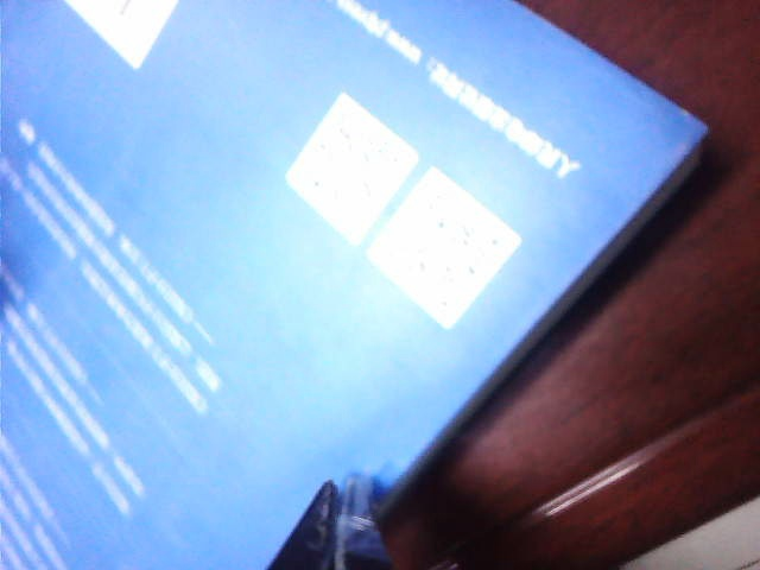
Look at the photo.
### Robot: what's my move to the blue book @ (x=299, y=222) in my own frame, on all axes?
0 inches to the left, then 1 inch up, then 2 inches forward

